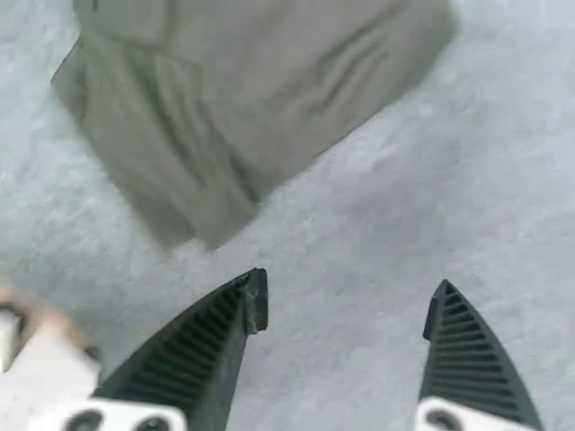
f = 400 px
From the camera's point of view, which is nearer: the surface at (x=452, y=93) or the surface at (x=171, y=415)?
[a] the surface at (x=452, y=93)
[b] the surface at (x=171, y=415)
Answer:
b
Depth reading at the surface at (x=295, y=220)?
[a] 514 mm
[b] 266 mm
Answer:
b
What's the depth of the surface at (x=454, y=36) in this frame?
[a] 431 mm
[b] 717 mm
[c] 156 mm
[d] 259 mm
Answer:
d
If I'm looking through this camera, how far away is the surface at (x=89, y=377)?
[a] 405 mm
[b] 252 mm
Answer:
b
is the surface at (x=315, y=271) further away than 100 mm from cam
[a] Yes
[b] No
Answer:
a
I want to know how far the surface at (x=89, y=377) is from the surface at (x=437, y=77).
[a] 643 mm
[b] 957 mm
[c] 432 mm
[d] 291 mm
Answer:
d
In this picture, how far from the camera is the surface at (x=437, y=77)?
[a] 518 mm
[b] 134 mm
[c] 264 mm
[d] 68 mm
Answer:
c
